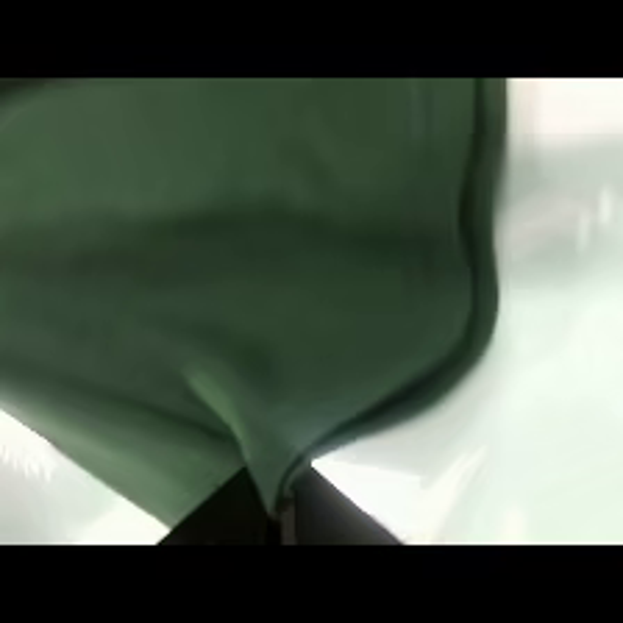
Estimate the camera's range to the surface at (x=496, y=440). Answer in a sentence. Answer: Its depth is about 8.2 inches.
Could you estimate how far the surface at (x=599, y=257) is from the camera? Tell me briefly. Answer: Somewhere near 6.6 inches.
I'd like to know the distance between the surface at (x=362, y=521) and the surface at (x=463, y=521). Tell me briefly. Answer: 4.0 inches or so.
what depth is the surface at (x=424, y=451) at
Tell me briefly. Answer: 9.0 inches.
Seen from the camera, which is farther off, the surface at (x=362, y=521) or the surface at (x=463, y=521)? Tell me briefly. Answer: Probably the surface at (x=463, y=521).
More than 10 inches between the camera and the surface at (x=527, y=112)? (yes/no) Answer: no
how far apart the surface at (x=424, y=451) and the surface at (x=599, y=257)
Answer in a sentence. Answer: They're about 3.6 inches apart.
What's the distance from my viewpoint to the surface at (x=449, y=457)? Answer in a sentence. Answer: I'd estimate 8.8 inches.
